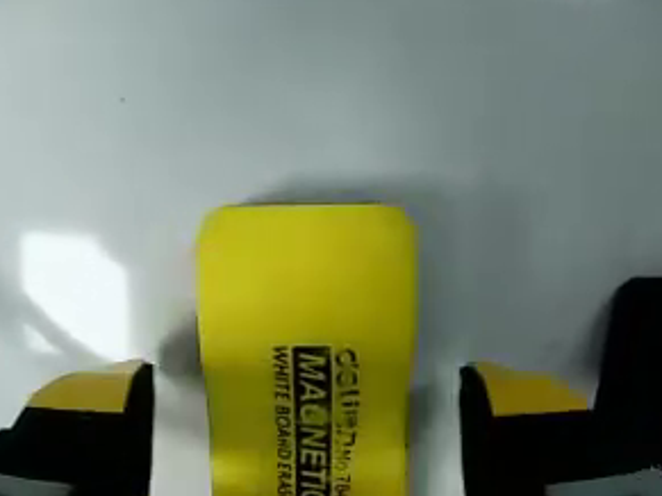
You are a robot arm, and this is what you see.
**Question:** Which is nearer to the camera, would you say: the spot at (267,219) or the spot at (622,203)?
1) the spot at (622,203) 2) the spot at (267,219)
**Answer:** 2) the spot at (267,219)

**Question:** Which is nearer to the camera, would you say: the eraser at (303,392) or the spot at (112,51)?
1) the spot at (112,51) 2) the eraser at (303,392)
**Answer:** 2) the eraser at (303,392)

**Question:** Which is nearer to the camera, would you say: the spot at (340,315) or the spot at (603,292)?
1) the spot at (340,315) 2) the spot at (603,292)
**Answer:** 1) the spot at (340,315)

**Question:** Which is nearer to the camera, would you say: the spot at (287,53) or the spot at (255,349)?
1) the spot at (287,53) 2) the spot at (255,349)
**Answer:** 2) the spot at (255,349)

